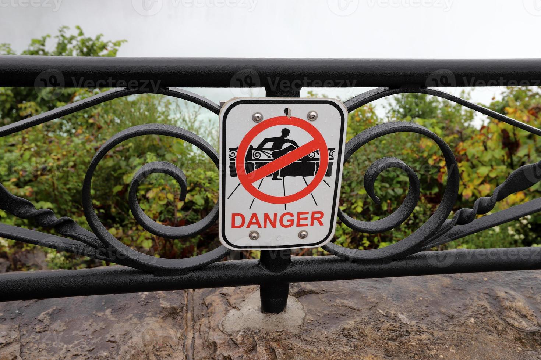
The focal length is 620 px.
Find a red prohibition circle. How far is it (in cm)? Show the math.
Position in the image: (282, 159)
Endpoints: (239, 179), (324, 141)
Size in pixels = √((324 - 239)² + (179 - 141)²) = 93 px
Physical size ≈ 18.0 cm
Distance from the camera = focal length · physical size / size in pixels = 620 · 18.0 / 93 = 120.0 cm
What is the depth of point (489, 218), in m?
1.37
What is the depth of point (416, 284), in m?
1.58
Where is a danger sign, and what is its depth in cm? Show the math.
Position in the image: (279, 171)
Endpoints: (265, 248), (293, 99)
Size in pixels = √((293 - 265)² + (248 - 99)²) = 152 px
Physical size ≈ 29.5 cm
Distance from the camera = focal length · physical size / size in pixels = 620 · 29.5 / 152 = 120.3 cm
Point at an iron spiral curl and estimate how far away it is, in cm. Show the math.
Position in the image: (139, 213)
Endpoints: (134, 127), (169, 271)
Size in pixels = √((169 - 134)² + (271 - 127)²) = 148 px
Physical size ≈ 29.4 cm
Distance from the camera = focal length · physical size / size in pixels = 620 · 29.4 / 148 = 123.2 cm
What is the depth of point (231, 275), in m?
1.32
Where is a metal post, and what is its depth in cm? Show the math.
Position in the image: (277, 257)
Endpoints: (273, 312), (283, 88)
Size in pixels = √((283 - 273)² + (312 - 88)²) = 224 px
Physical size ≈ 50.4 cm
Distance from the camera = focal length · physical size / size in pixels = 620 · 50.4 / 224 = 139.5 cm
